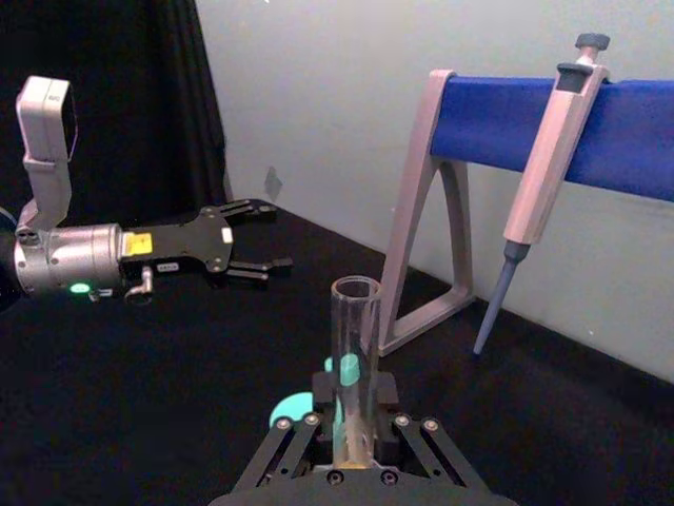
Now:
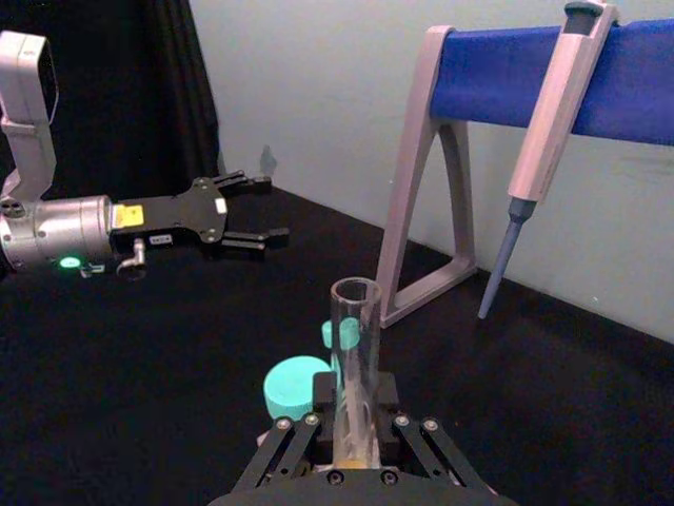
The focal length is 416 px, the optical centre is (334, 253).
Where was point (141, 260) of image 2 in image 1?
[149, 288]
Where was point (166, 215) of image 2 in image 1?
[174, 243]
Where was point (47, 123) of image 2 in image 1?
[66, 161]
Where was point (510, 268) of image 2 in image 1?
[507, 299]
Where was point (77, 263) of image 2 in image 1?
[87, 288]
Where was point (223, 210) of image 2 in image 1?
[229, 239]
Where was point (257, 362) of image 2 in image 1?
[258, 388]
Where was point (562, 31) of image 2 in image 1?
[555, 87]
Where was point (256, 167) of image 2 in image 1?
[261, 187]
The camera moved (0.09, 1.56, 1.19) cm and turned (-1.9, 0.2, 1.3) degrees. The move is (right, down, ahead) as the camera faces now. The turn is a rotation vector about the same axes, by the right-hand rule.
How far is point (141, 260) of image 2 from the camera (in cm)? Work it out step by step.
Match in image 1: (149, 288)
Lens distortion: small
With the camera's turn undone = (149, 288) rotated by (1.9, -0.2, -1.3) degrees = (148, 278)
Shift in y = 278 − 260 = 18 px
Pixels from centre = 278 − 253 = 25 px
Depth = (focal length × move down − pixels from centre × move ahead) ÷ shift = (416 × 1.56 − 25 × 1.19) ÷ 18 = (648.96 − 29.75) ÷ 18 = 619.21 ÷ 18 = 34.4 cm
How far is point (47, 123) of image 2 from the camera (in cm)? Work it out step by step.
Match in image 1: (66, 161)
Lens distortion: small
With the camera's turn undone = (66, 161) rotated by (1.9, -0.2, -1.3) degrees = (60, 152)
Shift in y = 152 − 123 = 29 px
Pixels from centre = 152 − 253 = -101 px
Depth = (focal length × move down − pixels from centre × move ahead) ÷ shift = (416 × 1.56 − (-101) × 1.19) ÷ 29 = (648.96 − (-120.19)) ÷ 29 = 769.15 ÷ 29 = 26.5 cm
